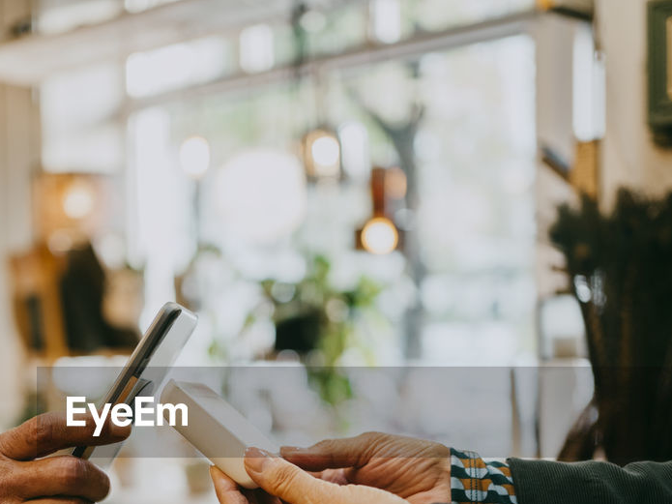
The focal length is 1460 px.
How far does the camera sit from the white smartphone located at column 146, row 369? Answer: Approximately 1040 mm
